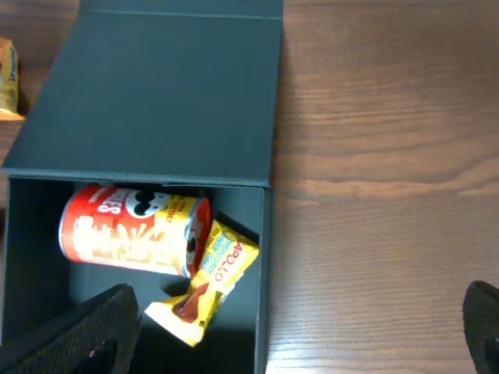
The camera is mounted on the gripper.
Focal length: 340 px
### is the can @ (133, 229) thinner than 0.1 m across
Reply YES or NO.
YES

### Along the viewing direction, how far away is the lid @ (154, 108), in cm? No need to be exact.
I'd estimate 28 cm.

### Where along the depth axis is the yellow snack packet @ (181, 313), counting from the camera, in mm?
300 mm or so.

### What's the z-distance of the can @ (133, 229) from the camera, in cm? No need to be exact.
26 cm.

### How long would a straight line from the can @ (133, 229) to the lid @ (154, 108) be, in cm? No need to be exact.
Straight line: 10 cm.

